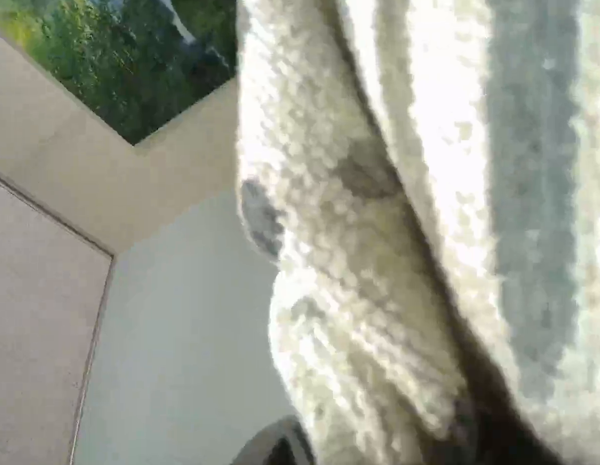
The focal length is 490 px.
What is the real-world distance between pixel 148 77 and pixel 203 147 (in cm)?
30.3

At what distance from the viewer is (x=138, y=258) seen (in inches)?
79.51

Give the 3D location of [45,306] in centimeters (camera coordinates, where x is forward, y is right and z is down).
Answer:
(178.7, -91.6, 25.9)

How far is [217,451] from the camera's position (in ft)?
3.85

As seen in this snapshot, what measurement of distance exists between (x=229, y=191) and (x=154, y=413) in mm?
840

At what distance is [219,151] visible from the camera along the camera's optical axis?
1810 mm

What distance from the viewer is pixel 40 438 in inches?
60.10

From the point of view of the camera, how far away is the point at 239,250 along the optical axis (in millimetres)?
1623

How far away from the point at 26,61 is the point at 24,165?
0.43 meters

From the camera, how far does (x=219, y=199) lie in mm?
1906

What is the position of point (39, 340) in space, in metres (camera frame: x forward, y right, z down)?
(1.708, -0.907, 0.363)

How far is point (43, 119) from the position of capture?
1705 millimetres

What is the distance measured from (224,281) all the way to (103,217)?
0.74m

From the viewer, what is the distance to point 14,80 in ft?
5.25

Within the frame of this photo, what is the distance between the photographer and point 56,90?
1.63 m

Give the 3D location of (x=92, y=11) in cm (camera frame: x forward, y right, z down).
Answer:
(144.5, -61.2, -64.1)

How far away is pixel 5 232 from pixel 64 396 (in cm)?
62.7

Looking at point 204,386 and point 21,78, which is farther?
point 21,78

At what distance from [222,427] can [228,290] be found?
17.67 inches
